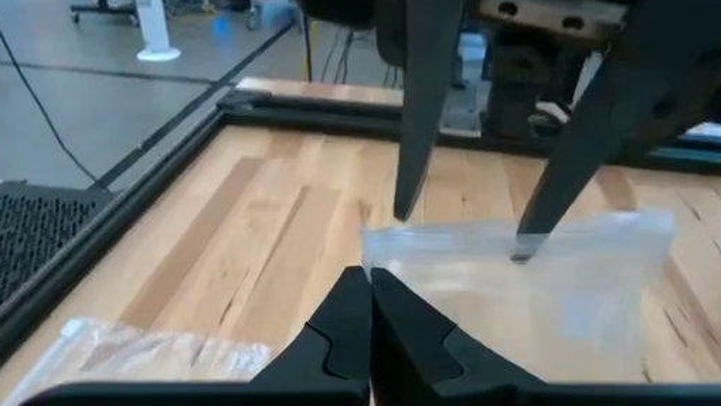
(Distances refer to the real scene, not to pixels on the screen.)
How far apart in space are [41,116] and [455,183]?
2534mm

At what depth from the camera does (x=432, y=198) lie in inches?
19.11

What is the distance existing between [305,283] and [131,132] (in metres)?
2.134

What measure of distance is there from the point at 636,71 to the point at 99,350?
33.9cm

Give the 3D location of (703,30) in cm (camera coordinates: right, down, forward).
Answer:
(8.2, -4.2, 11.7)

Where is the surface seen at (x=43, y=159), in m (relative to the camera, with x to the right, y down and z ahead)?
(-1.407, -0.196, 1.926)

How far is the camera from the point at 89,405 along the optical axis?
1.29 inches

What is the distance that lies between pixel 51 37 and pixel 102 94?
1434 millimetres

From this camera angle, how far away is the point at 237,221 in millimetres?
436

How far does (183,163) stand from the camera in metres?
0.509

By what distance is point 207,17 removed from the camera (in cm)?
387.6

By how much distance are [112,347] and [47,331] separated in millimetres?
54

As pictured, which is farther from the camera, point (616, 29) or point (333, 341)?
point (616, 29)

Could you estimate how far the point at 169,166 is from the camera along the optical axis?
1.606 ft

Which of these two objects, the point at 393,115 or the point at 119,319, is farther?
the point at 393,115

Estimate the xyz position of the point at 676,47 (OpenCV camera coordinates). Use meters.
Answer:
(0.078, -0.039, 0.120)

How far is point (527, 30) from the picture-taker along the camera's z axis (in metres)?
0.157

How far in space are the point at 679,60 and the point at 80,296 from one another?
389 millimetres

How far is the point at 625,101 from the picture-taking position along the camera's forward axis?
12.2 cm

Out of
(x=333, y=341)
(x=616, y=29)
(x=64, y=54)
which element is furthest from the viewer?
(x=64, y=54)

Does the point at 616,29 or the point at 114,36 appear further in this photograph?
the point at 114,36

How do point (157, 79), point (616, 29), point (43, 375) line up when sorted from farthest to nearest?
point (157, 79)
point (43, 375)
point (616, 29)

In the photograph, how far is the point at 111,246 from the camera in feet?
1.287
